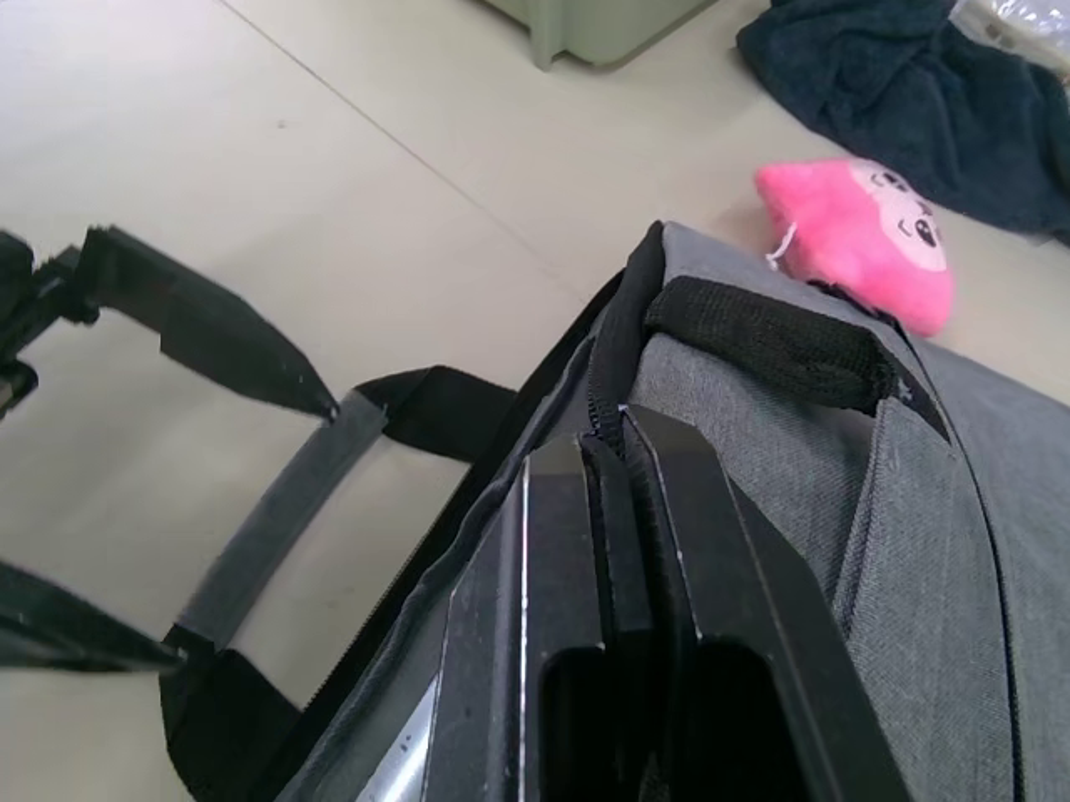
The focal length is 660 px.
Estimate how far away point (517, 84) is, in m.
0.381
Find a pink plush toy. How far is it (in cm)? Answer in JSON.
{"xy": [853, 244], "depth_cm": 27.9}
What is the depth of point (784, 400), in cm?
12.5
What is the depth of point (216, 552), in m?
0.216
